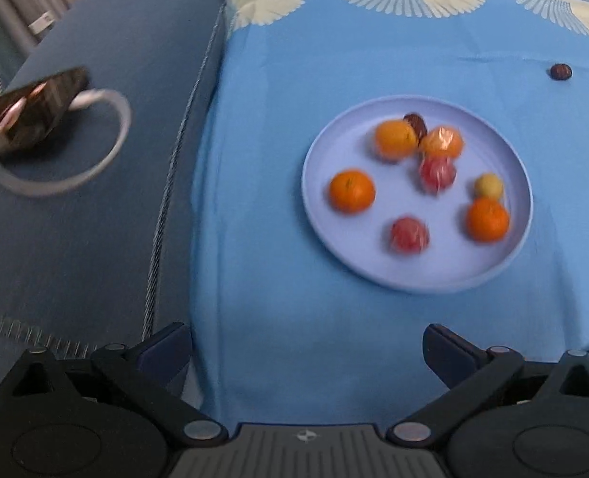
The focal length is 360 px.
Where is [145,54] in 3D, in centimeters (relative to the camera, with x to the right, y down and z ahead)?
(-13.6, -16.7, 27.2)

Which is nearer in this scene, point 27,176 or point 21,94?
point 27,176

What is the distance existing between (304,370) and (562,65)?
46.8 cm

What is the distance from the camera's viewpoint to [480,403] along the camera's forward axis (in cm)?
6.4

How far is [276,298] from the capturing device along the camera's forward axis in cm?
27.2

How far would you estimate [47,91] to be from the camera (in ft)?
0.631

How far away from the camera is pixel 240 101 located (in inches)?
14.71

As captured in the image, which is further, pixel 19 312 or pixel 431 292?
pixel 431 292

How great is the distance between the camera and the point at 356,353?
246 mm

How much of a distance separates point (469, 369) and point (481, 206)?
7.73 inches

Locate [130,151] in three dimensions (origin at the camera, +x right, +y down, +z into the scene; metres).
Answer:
(-0.123, -0.065, 0.241)

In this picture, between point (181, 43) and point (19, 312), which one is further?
point (181, 43)

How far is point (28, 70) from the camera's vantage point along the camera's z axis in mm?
239

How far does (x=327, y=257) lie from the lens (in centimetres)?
28.0

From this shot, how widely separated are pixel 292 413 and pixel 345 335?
7.0 cm

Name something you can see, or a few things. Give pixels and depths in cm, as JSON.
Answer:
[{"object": "phone", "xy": [13, 121], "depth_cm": 18.3}, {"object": "dark blue armrest", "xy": [79, 207], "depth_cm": 19.3}, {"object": "blue patterned cloth", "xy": [368, 40], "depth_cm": 40.6}]

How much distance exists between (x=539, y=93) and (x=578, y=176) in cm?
12.5

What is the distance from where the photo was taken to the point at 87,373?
8.0cm
